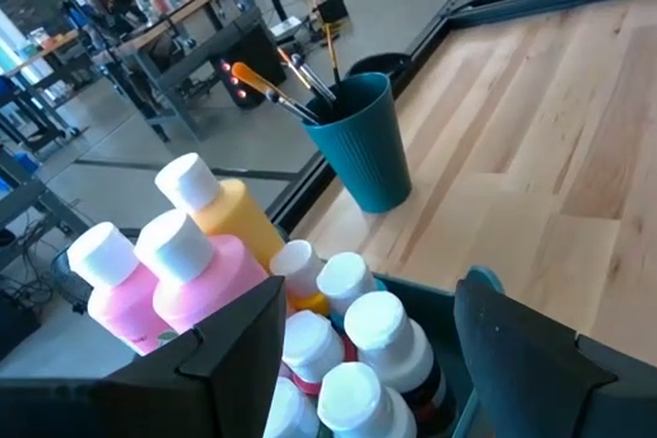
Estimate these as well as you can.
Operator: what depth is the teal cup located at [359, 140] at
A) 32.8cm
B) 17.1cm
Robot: A)
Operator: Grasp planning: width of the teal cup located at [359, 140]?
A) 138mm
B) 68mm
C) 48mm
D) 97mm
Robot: B)
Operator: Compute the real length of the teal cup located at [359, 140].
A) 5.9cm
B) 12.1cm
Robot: B)
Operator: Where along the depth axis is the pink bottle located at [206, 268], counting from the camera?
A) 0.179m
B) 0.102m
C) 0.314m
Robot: A)
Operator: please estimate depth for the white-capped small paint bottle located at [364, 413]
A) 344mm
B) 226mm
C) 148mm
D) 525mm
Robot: C)
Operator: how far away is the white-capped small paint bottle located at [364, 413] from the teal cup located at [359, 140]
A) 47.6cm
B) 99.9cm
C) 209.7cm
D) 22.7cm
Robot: D)
